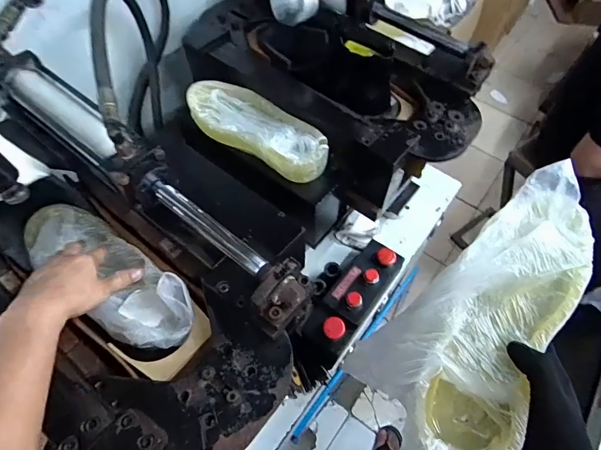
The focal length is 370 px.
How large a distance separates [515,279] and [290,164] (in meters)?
0.388

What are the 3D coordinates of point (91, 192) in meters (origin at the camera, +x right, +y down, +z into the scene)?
(-0.325, -0.049, 0.605)

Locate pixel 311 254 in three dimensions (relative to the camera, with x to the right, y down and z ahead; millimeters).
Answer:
(29, 70, 822)

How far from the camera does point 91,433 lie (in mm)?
385

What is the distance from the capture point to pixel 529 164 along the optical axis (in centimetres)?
119.6

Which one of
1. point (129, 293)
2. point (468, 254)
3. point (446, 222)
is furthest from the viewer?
point (446, 222)

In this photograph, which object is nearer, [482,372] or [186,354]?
[482,372]

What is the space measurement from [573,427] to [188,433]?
0.384m

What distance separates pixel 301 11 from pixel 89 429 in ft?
2.319

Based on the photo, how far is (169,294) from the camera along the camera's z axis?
1.587 ft

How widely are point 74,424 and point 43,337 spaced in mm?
100

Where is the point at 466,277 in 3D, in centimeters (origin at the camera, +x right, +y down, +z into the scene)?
(17.9, 5.7, 37.7)

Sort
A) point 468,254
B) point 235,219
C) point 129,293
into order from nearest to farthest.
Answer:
point 468,254, point 129,293, point 235,219

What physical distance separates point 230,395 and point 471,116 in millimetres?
614

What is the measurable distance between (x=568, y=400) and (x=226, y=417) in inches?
13.56

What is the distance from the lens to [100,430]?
387 millimetres

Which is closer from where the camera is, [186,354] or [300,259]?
[186,354]

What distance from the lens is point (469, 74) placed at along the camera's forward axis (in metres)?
0.657

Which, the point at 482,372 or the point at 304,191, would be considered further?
the point at 304,191

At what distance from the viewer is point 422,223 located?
0.928m

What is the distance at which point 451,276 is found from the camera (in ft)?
1.270

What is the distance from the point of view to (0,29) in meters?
0.575

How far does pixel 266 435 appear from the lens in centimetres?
62.3
